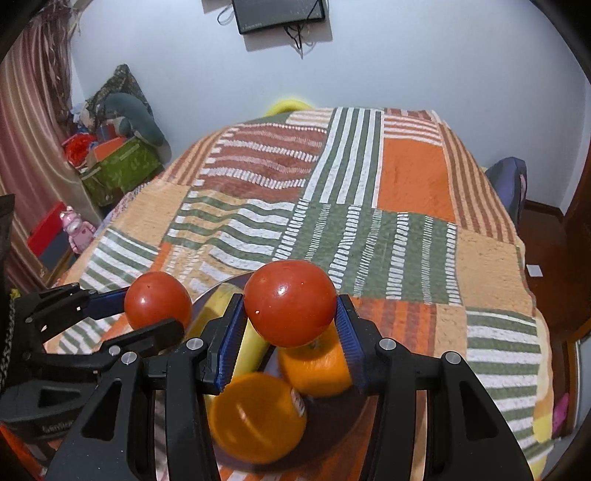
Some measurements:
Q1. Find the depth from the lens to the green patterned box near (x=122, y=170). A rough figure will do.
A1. The green patterned box near (x=122, y=170) sits 1075 millimeters from the camera.

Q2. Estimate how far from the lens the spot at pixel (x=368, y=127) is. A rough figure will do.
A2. Along the camera's viewing axis, the spot at pixel (x=368, y=127) is 378 millimeters out.

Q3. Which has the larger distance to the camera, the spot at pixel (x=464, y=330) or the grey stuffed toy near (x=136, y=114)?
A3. Between the spot at pixel (x=464, y=330) and the grey stuffed toy near (x=136, y=114), the object deeper in the scene is the grey stuffed toy near (x=136, y=114).

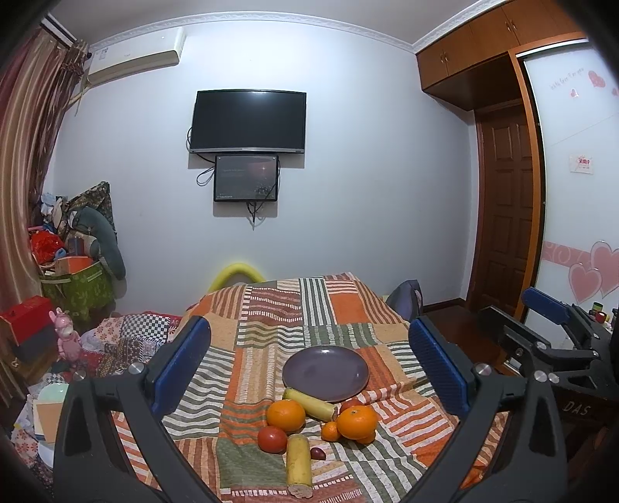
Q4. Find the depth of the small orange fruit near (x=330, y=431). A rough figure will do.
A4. The small orange fruit near (x=330, y=431) sits 300 millimeters from the camera.

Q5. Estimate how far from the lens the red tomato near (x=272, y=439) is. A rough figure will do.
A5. Along the camera's viewing axis, the red tomato near (x=272, y=439) is 274 millimeters out.

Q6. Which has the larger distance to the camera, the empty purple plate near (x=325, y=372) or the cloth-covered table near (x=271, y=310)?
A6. Between the empty purple plate near (x=325, y=372) and the cloth-covered table near (x=271, y=310), the object deeper in the scene is the cloth-covered table.

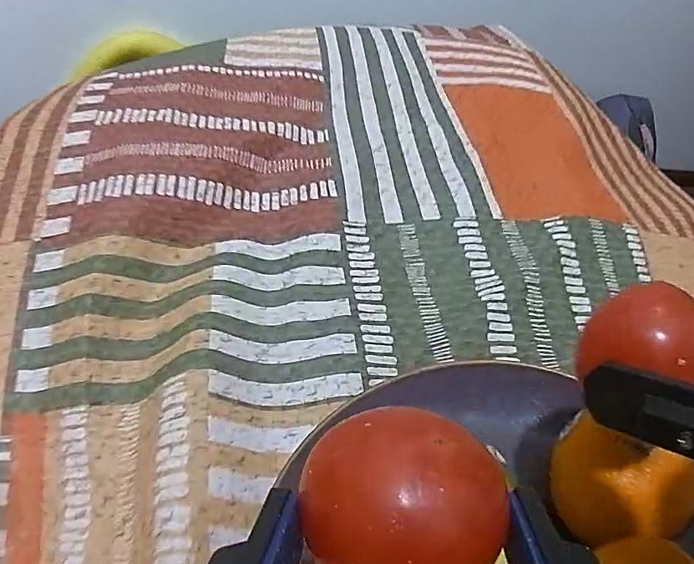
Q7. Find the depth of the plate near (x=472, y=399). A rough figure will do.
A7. The plate near (x=472, y=399) sits 218 millimeters from the camera.

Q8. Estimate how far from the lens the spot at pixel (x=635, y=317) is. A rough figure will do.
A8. Along the camera's viewing axis, the spot at pixel (x=635, y=317) is 129 millimeters out.

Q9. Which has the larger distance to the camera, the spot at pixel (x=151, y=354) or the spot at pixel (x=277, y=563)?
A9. Between the spot at pixel (x=151, y=354) and the spot at pixel (x=277, y=563), the object deeper in the scene is the spot at pixel (x=151, y=354).

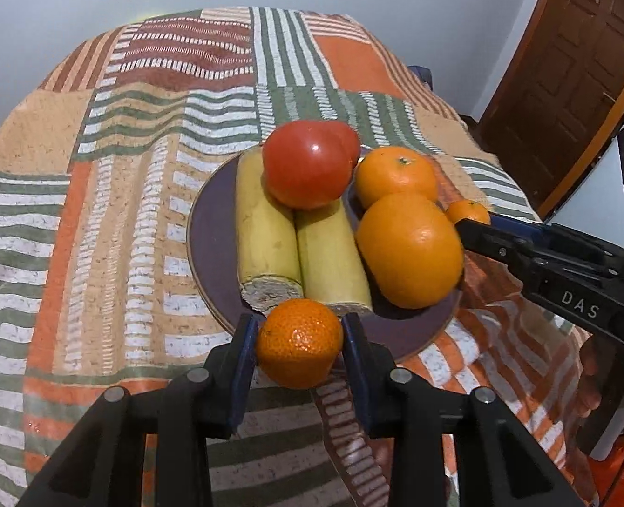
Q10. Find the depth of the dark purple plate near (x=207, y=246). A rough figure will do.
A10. The dark purple plate near (x=207, y=246) sits 166 millimeters from the camera.

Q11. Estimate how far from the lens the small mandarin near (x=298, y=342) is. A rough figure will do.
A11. Along the camera's viewing axis, the small mandarin near (x=298, y=342) is 100 millimeters out.

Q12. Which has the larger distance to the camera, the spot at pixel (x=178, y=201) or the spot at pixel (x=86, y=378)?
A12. Between the spot at pixel (x=178, y=201) and the spot at pixel (x=86, y=378), the object deeper in the scene is the spot at pixel (x=178, y=201).

